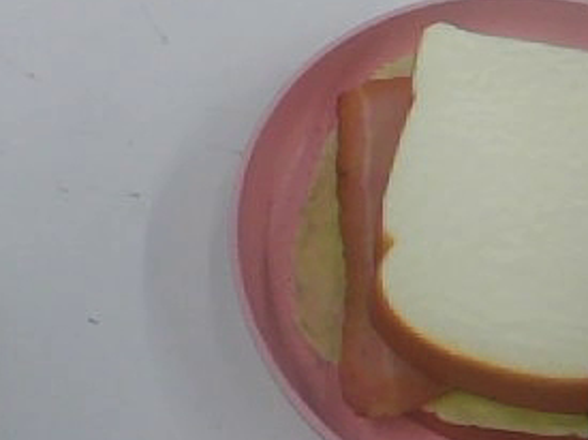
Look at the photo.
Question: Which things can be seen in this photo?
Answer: A slice of white bread, a reddish-pink slice that looks like ham or bacon, something pale green and yellowish, a pink plate and a white surface are in view.

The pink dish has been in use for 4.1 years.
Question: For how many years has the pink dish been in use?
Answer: The pink dish has been in use for 4.1 years.

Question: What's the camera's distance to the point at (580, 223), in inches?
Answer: ~13.6 inches

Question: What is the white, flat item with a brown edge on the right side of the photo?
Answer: It is a slice of bread.

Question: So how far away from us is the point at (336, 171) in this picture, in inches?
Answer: ~15.8 inches

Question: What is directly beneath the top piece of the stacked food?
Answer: a reddish-pink meat-like slice

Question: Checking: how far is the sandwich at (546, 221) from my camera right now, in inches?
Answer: ~13.6 inches

